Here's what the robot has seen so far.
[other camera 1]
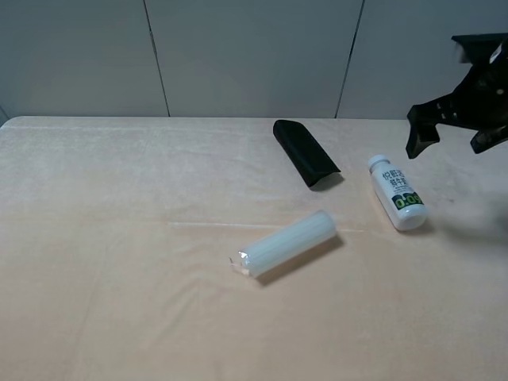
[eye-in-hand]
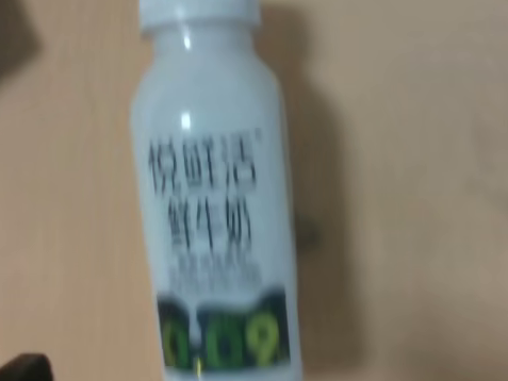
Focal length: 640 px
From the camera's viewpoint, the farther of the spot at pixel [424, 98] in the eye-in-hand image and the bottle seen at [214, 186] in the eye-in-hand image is the spot at pixel [424, 98] in the eye-in-hand image.
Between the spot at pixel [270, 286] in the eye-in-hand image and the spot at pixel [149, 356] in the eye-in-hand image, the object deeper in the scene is the spot at pixel [149, 356] in the eye-in-hand image.
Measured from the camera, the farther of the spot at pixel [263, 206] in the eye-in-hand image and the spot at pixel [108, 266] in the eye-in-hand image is the spot at pixel [108, 266] in the eye-in-hand image.
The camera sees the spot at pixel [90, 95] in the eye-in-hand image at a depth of 26.5 cm.
